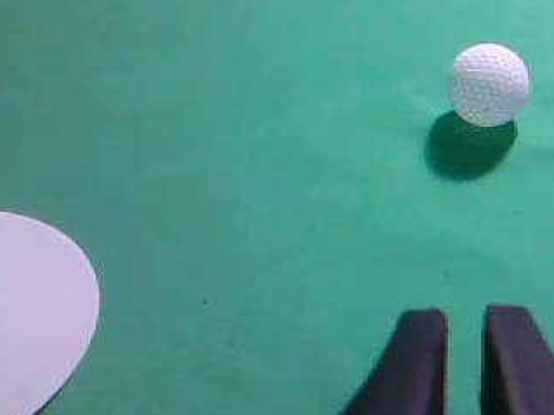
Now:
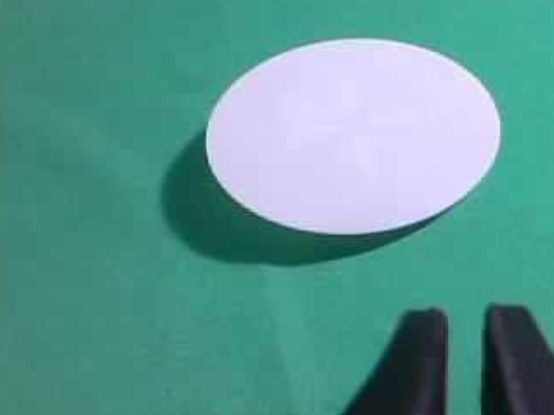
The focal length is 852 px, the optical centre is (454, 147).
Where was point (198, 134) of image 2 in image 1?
out of view
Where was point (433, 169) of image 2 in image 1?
[31, 353]
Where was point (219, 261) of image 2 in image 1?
out of view
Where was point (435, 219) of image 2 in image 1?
[42, 408]
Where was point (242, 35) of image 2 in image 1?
out of view
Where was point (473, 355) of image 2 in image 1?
out of view
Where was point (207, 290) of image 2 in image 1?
out of view
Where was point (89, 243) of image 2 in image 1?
out of view
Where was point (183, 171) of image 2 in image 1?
out of view
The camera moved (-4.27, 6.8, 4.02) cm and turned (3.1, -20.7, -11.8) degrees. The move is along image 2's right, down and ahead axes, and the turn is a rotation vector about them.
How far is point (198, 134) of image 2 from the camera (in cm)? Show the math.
In image 1: out of view, so can't triangulate
Depth ≈ 36.8 cm
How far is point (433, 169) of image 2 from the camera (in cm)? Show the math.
In image 1: (31, 353)
Lens distortion: too large to triangulate
Depth ≈ 32.7 cm
